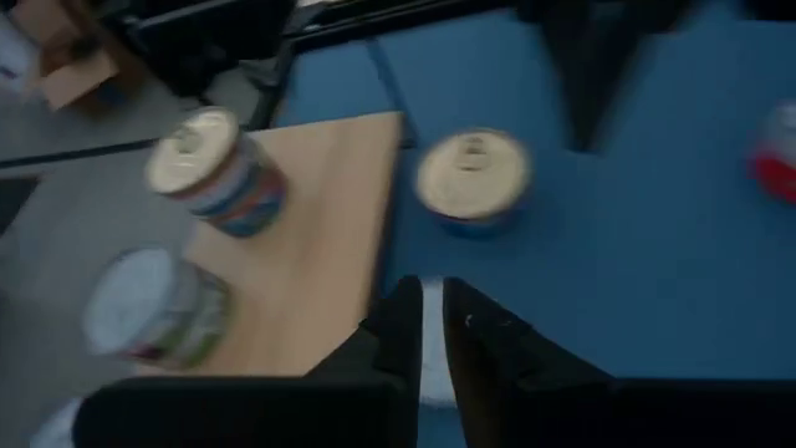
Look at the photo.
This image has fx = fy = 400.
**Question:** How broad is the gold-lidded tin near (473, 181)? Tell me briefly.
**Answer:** 87 millimeters

